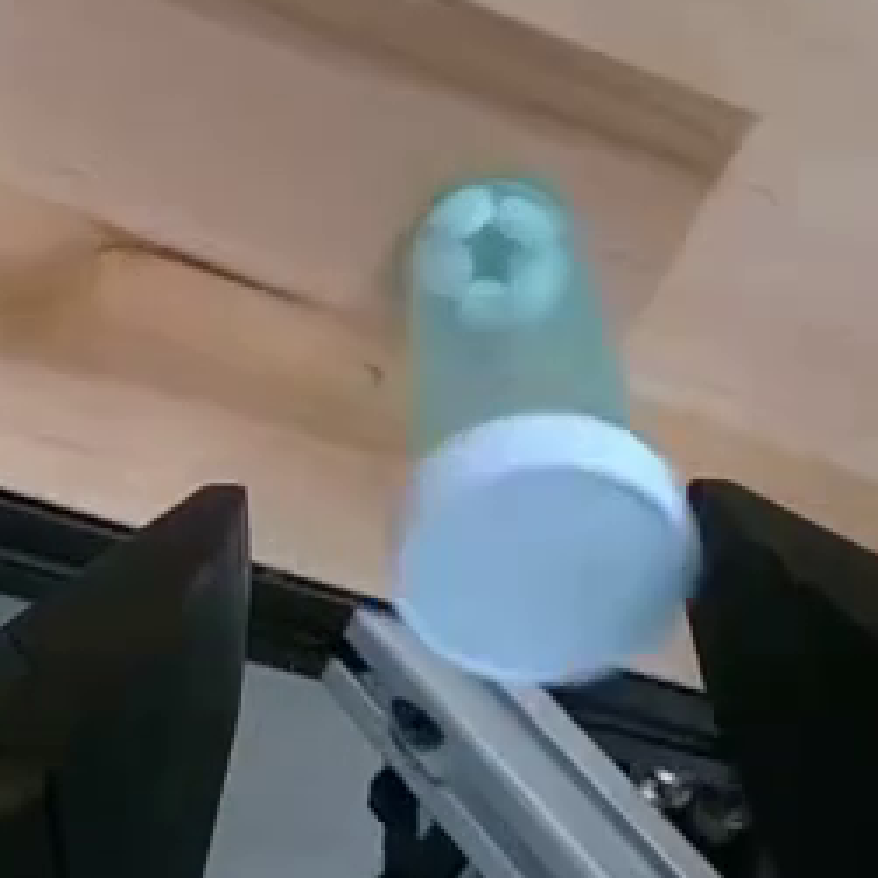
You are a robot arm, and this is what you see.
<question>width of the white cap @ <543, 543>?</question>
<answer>25 mm</answer>
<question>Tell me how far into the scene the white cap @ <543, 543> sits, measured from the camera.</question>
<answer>96 mm</answer>
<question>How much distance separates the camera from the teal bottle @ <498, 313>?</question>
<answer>127 mm</answer>
